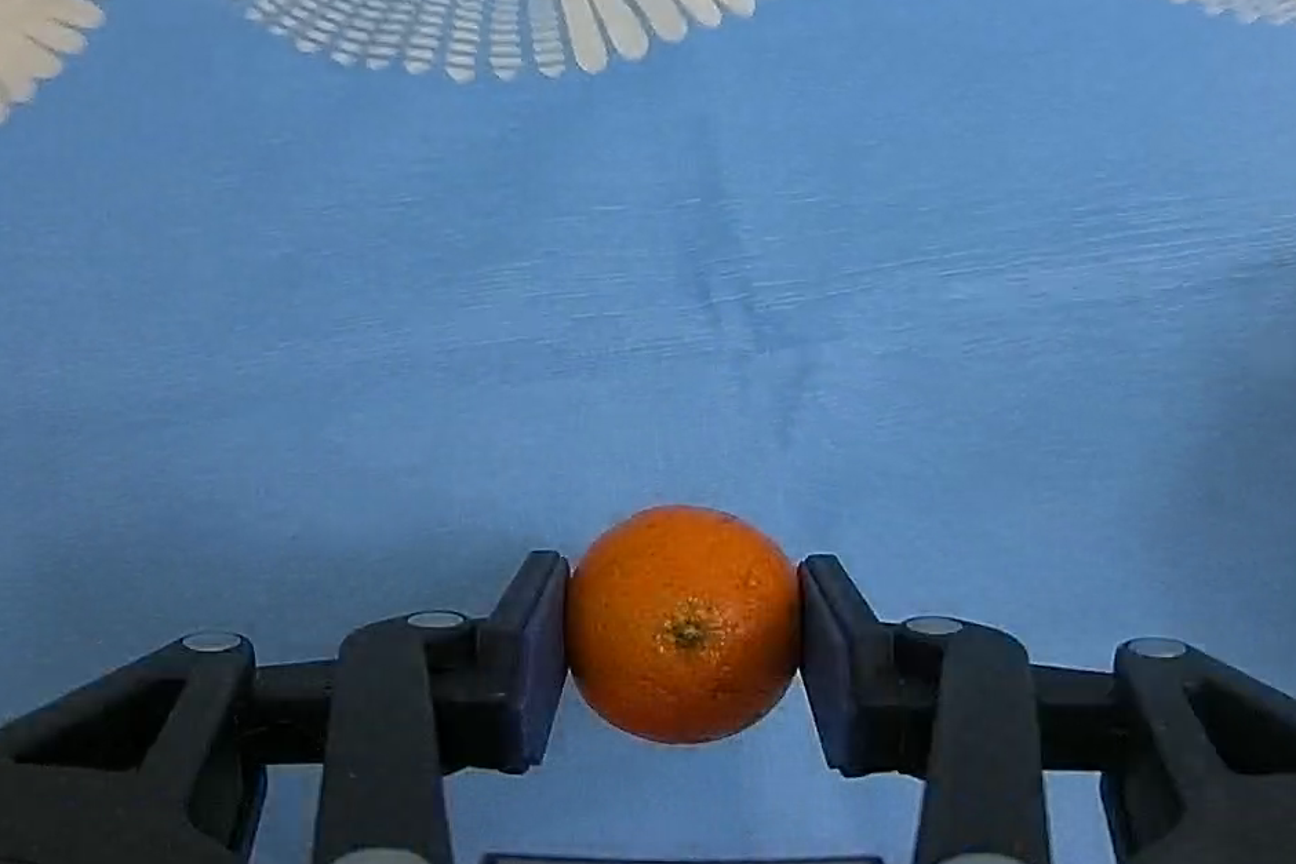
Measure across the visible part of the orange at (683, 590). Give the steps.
True span ≈ 3.3 cm
Edges: (683, 506), (683, 743)
Apparent span = 743 - 506 = 237 px
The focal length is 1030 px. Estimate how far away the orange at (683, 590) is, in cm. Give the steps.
Depth = focal length × true span / apparent span = 1030 × 3.3 / 237 = 14.3 cm
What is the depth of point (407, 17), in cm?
34.8
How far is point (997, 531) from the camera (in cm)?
25.5
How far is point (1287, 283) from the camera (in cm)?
29.3
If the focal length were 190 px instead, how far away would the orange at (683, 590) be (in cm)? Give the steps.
Depth = focal length × true span / apparent span = 190 × 3.3 / 237 = 2.6 cm
